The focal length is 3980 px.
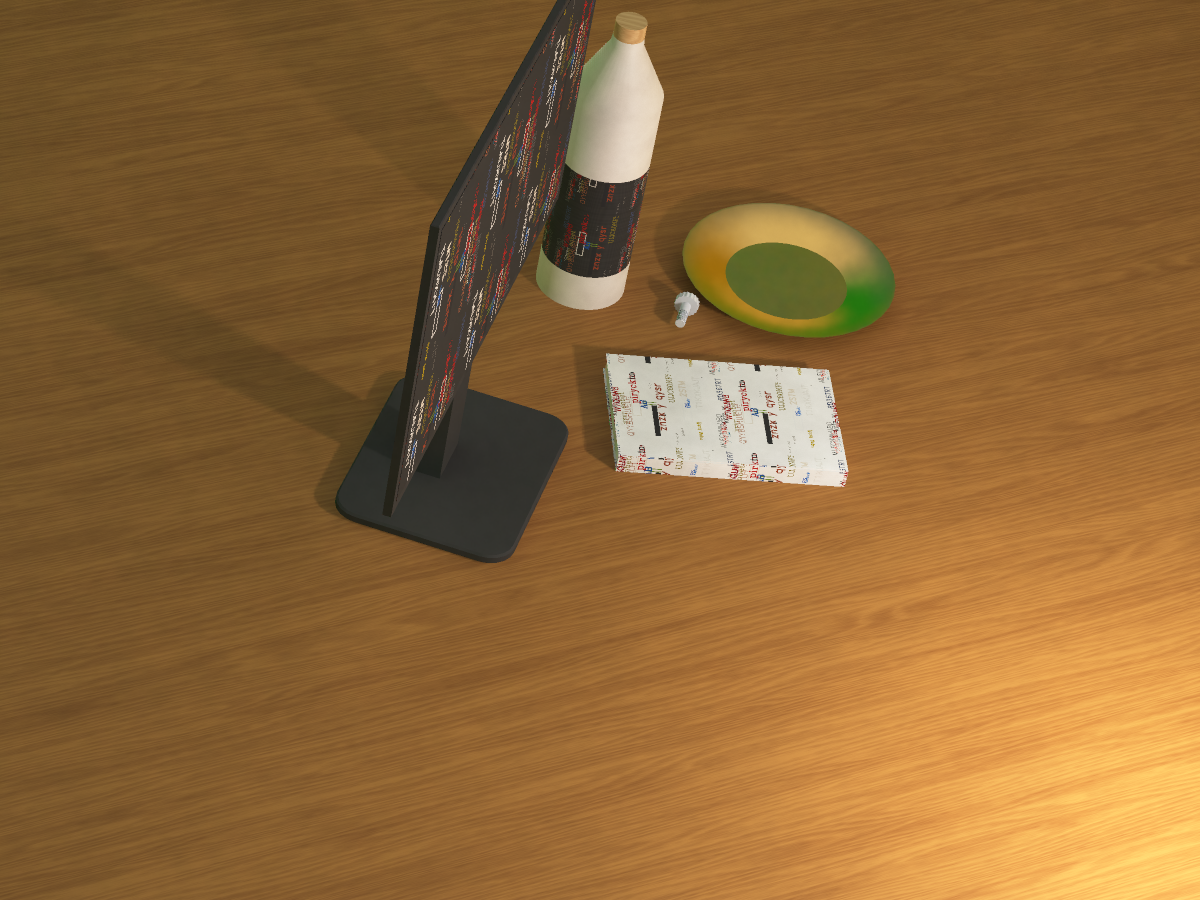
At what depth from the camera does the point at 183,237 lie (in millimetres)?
3860

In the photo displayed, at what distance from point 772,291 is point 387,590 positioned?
617 mm

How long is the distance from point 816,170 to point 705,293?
0.28m

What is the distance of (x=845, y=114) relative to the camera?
4200 millimetres

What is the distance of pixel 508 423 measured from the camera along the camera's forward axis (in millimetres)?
3708

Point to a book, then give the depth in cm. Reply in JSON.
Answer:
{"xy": [724, 420], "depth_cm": 374.8}

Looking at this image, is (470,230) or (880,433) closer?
(470,230)

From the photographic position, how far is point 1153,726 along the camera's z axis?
11.634ft

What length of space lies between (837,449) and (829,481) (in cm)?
3.5

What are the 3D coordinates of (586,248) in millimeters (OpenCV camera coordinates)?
(-13, -194, 3825)

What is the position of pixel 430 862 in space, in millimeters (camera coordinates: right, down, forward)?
(-140, 340, 3278)

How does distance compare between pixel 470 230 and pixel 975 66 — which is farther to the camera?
pixel 975 66

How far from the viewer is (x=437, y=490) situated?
3.62 meters

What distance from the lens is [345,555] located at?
354.8 cm

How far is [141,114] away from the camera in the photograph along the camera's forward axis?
400.1 cm

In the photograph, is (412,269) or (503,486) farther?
(412,269)

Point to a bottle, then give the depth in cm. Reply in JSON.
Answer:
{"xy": [603, 173], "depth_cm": 376.8}

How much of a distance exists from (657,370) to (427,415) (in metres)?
0.45

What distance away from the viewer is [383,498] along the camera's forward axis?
3.60 m
